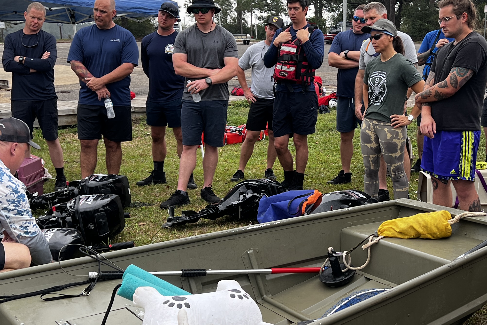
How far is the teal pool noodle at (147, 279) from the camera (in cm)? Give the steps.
Opposite edges: (128, 265), (186, 294)
Actual span: about 34.7 cm
Span in pixels = sqrt((186 - 128)^2 + (294 - 265)^2) = 65 px
Focal length: about 640 px
Distance = focal length * actual span / span in pixels = 640 * 34.7 / 65 = 341.7 cm
